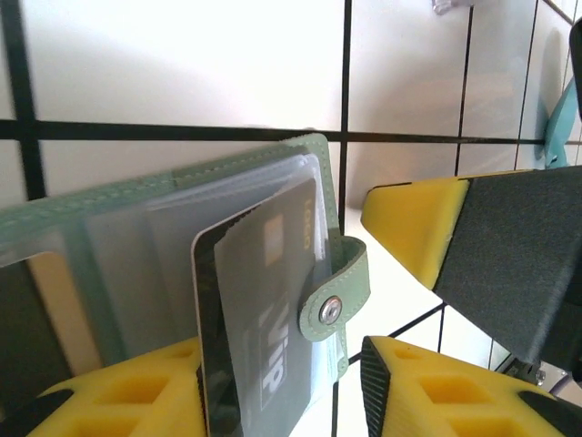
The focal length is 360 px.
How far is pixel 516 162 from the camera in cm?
27.1

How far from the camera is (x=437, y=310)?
0.720 feet

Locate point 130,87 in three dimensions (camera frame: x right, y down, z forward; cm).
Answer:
(-3.8, -3.2, 8.6)

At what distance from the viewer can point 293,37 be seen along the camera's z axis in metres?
0.115

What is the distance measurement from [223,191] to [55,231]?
4.0 cm

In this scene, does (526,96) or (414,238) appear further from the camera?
(526,96)

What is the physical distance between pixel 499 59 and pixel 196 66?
208mm

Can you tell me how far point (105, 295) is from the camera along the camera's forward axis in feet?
0.279

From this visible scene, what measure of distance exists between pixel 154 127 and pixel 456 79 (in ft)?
0.546

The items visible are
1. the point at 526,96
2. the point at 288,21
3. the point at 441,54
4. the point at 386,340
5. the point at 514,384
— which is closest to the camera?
the point at 514,384

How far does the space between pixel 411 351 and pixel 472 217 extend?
0.157 ft

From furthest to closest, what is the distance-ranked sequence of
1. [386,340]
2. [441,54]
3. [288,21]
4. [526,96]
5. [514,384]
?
[526,96] > [441,54] > [288,21] > [386,340] > [514,384]

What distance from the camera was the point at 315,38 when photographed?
12.1 centimetres

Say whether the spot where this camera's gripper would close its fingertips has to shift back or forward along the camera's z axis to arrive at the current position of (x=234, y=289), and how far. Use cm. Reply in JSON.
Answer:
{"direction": "back", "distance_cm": 1.9}

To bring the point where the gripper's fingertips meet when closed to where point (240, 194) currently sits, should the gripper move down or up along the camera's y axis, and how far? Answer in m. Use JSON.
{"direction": "up", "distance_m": 0.042}

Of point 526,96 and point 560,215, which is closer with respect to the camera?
point 560,215

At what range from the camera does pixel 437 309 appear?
22.0 centimetres

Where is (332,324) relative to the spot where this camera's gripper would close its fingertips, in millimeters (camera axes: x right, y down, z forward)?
(12, -3, 16)

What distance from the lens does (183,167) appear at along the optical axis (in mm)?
97

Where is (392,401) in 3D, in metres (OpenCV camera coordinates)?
(0.020, 0.035, 0.068)

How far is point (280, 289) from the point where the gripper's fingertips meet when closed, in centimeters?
1.7

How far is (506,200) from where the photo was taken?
0.101m

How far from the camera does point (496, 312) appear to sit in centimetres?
10.5

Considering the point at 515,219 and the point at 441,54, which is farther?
the point at 441,54

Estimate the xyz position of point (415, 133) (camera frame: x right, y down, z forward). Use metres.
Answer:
(0.060, -0.041, 0.171)

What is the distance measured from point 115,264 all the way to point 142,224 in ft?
0.037

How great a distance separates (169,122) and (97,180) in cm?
2.3
